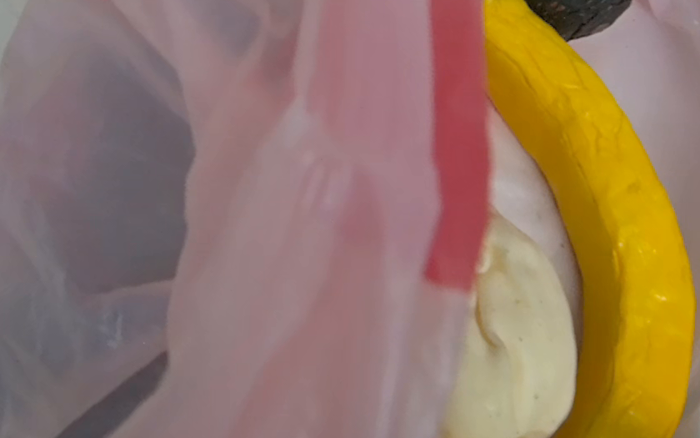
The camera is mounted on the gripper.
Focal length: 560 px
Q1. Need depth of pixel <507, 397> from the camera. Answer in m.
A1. 0.139

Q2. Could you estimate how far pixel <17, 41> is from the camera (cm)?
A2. 15.8

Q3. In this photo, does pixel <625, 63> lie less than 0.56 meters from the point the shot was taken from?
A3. Yes.

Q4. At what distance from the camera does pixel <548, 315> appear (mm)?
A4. 143

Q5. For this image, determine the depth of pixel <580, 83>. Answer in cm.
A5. 19.4

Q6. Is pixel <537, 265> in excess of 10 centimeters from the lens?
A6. Yes.

